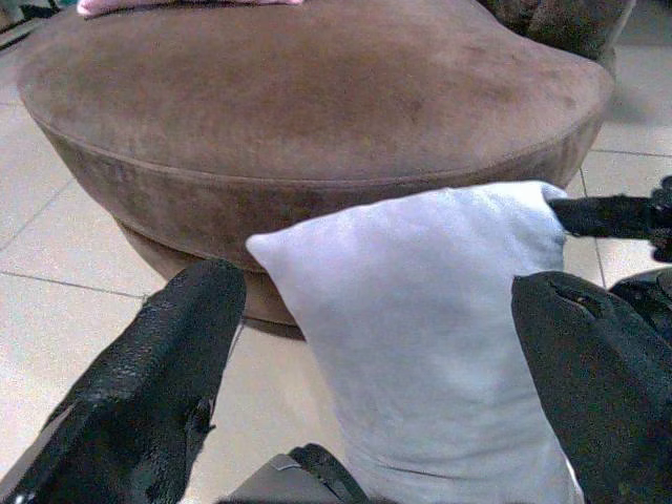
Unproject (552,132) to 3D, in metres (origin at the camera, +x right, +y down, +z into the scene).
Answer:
(0.201, -0.112, 0.405)

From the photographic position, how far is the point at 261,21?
1.523 feet

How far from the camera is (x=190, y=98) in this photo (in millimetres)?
399

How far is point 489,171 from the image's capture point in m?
0.388

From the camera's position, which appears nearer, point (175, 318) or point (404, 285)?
point (175, 318)

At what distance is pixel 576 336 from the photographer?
0.076 metres

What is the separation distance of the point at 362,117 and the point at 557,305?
1.044 ft

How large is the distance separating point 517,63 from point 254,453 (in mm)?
545

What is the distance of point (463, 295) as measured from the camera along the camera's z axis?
0.329 metres

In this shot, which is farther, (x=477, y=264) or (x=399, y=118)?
(x=399, y=118)

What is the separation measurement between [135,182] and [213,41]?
0.550ft

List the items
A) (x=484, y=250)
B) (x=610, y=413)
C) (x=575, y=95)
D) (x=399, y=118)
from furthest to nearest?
(x=575, y=95) → (x=399, y=118) → (x=484, y=250) → (x=610, y=413)

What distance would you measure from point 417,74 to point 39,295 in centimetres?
74.7

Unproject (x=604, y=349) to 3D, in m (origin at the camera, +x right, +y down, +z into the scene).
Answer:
(0.043, 0.016, 0.069)

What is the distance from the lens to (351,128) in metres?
0.370

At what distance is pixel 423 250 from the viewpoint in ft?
1.077

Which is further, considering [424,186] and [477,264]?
[424,186]

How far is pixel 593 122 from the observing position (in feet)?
1.477

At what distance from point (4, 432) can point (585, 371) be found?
765mm

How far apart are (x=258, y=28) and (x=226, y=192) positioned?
0.191 metres

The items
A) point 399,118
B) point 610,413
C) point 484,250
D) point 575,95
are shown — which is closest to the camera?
point 610,413

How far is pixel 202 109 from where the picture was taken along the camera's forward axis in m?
0.391

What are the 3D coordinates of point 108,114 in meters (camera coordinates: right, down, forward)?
(-0.229, -0.134, 0.417)
